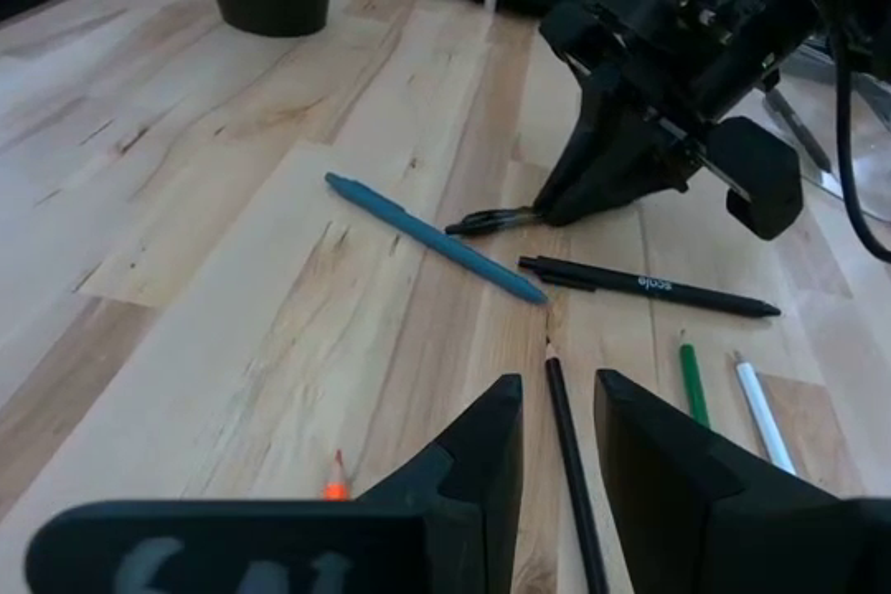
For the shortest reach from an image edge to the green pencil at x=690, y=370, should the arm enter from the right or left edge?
right
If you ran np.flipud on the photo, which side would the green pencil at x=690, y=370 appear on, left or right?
right
